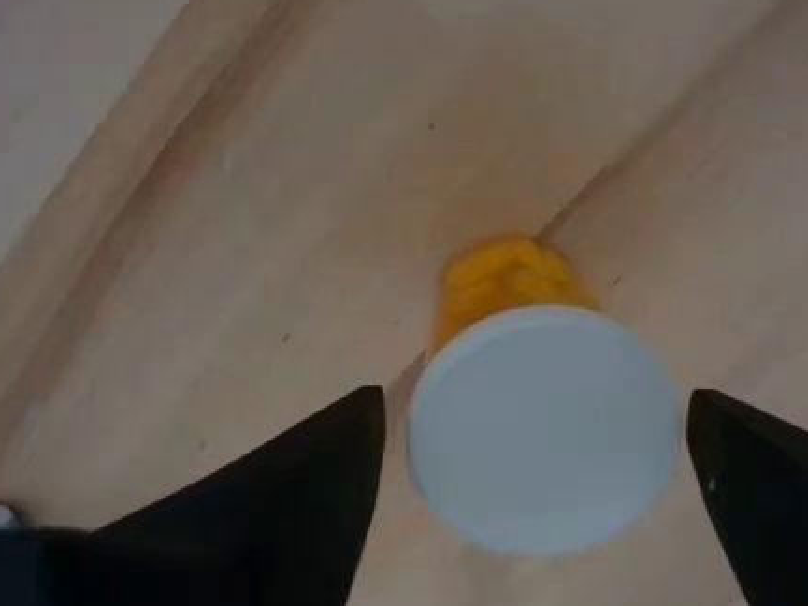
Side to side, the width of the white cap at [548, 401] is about 1.7 inches.
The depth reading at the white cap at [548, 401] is 3.7 inches.
